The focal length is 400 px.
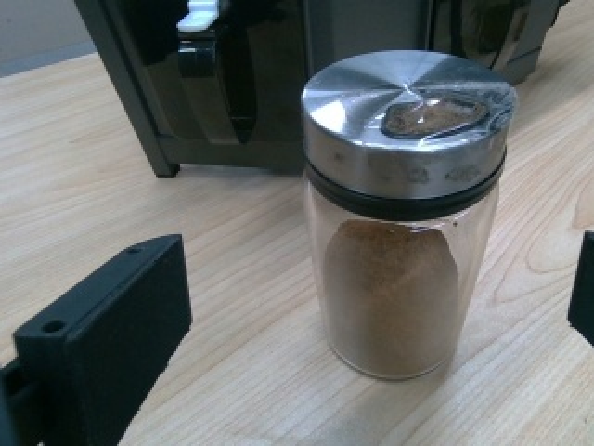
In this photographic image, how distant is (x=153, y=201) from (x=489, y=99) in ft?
0.555

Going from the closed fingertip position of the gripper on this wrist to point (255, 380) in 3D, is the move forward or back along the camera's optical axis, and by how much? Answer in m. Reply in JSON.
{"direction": "forward", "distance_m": 0.019}

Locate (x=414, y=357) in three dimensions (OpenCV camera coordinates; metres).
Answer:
(0.035, 0.039, 0.115)

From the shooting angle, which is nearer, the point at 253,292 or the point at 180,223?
the point at 253,292

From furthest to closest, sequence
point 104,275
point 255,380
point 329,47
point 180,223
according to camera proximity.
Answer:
point 180,223 → point 329,47 → point 255,380 → point 104,275

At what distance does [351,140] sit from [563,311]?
11.5cm

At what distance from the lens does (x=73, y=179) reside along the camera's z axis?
0.746ft

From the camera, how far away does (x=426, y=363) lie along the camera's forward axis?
11.9cm

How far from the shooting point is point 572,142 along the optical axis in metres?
0.212

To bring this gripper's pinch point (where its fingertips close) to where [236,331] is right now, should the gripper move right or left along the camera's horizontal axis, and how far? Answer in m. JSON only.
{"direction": "left", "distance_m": 0.042}

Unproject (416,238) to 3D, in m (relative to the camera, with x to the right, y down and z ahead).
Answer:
(0.025, 0.003, 0.081)

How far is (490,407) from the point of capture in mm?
114

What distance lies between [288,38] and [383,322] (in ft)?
0.346

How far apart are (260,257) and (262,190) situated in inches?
1.80

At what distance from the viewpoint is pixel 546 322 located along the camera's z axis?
133 millimetres

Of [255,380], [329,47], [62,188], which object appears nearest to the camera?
[255,380]

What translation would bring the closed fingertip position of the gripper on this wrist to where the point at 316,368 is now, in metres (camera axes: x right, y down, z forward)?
(-0.014, 0.041, 0.020)

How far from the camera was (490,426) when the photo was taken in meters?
0.111

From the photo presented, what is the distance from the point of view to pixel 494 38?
195mm

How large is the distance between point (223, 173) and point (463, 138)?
0.541 feet

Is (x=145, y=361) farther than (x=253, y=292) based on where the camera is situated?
No

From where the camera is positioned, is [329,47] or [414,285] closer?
[414,285]

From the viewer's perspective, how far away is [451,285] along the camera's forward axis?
0.313 ft

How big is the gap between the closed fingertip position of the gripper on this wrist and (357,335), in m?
0.025

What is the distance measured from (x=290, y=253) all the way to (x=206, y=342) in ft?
0.160

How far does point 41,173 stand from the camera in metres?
0.235

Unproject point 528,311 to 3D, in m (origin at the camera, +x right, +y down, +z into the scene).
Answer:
(0.083, 0.032, 0.136)
